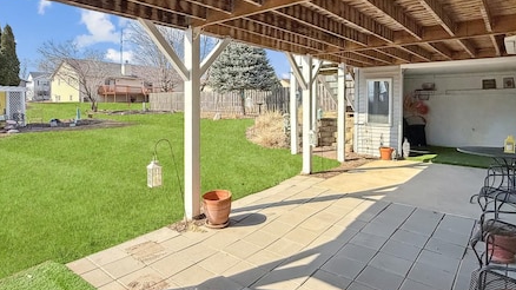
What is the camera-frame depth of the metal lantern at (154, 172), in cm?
396.1
